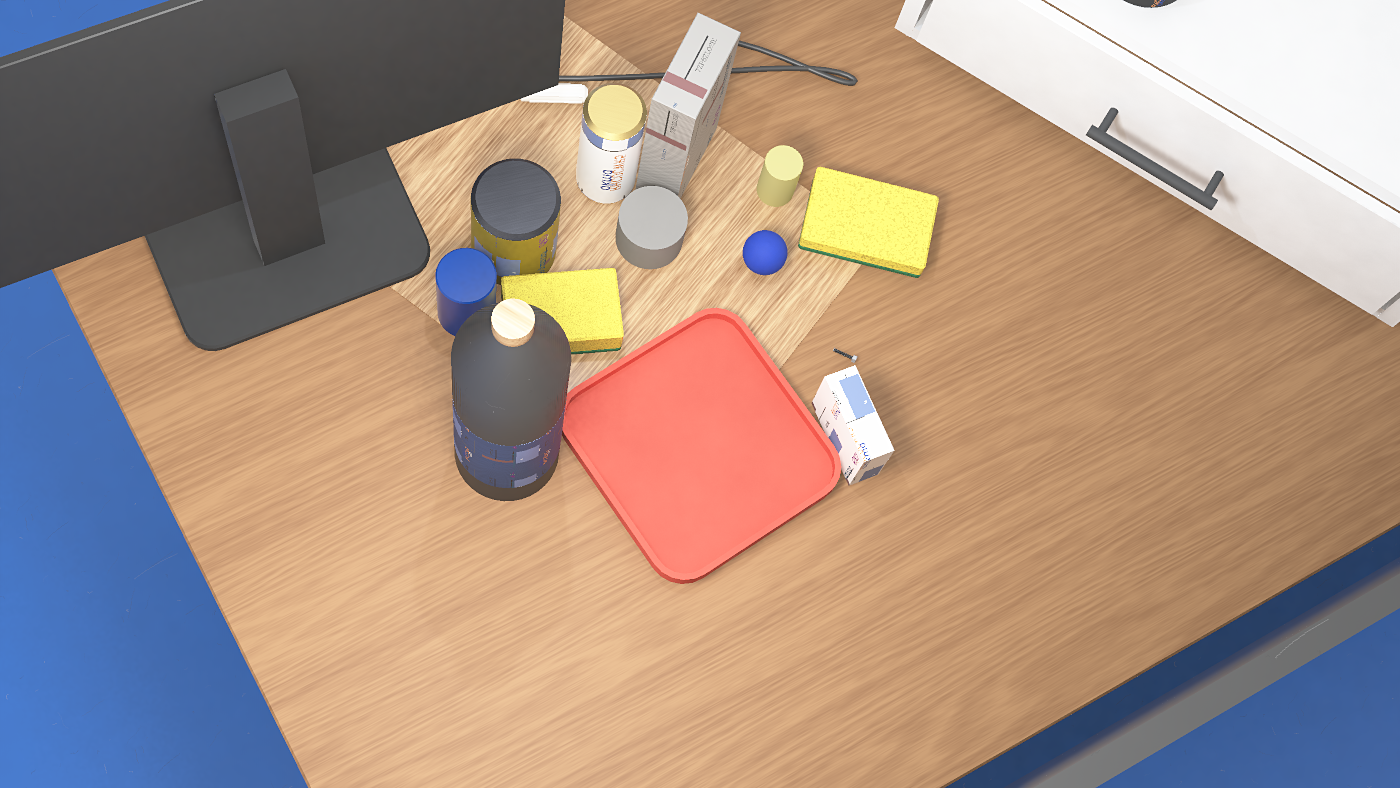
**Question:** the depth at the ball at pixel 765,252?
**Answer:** ~1.70 meters

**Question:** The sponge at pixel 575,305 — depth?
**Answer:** ~1.66 meters

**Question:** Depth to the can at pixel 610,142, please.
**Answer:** ~1.62 meters

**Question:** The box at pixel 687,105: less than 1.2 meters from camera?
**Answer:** no

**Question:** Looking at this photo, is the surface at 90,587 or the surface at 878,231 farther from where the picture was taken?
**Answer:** the surface at 90,587

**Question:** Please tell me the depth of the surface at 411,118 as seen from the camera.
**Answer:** ~1.60 meters

